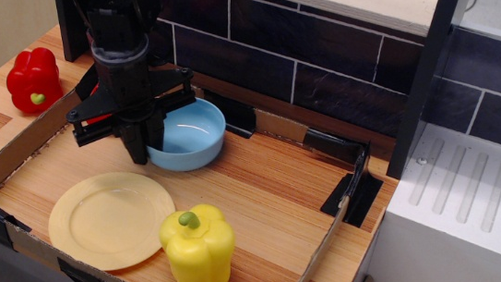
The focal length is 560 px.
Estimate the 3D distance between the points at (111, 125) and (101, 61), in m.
0.063
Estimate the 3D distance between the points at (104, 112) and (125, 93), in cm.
2.2
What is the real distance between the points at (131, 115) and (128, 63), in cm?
6.2
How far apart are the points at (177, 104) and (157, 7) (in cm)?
8.6
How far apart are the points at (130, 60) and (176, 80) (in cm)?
5.9
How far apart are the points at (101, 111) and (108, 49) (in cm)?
5.1
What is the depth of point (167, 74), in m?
0.440
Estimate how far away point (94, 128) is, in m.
0.432
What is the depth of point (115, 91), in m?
0.408
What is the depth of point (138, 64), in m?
0.400
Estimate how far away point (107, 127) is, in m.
0.435
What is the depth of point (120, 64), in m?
0.383
